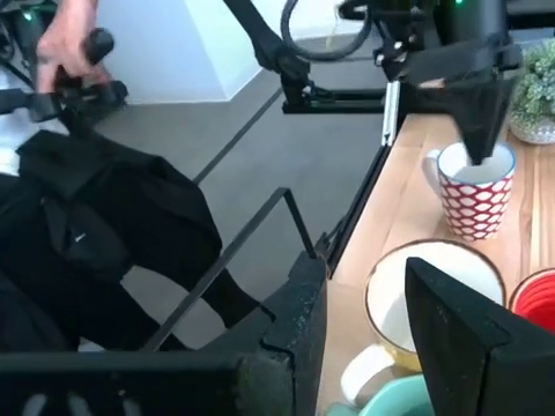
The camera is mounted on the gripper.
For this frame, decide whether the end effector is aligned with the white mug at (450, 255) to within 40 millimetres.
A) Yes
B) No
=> B
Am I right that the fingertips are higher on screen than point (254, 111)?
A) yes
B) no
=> B
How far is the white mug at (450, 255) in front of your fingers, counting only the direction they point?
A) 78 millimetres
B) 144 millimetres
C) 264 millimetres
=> B
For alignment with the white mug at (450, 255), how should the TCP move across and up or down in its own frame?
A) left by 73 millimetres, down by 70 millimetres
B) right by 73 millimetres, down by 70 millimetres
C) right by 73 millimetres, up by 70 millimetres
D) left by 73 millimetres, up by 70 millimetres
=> B
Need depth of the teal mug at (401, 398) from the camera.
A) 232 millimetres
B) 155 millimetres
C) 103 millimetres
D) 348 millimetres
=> A
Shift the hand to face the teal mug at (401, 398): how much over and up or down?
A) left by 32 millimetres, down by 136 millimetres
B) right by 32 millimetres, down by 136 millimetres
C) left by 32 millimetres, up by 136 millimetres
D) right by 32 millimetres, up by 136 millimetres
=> B
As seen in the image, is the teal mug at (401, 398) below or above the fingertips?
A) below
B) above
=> A
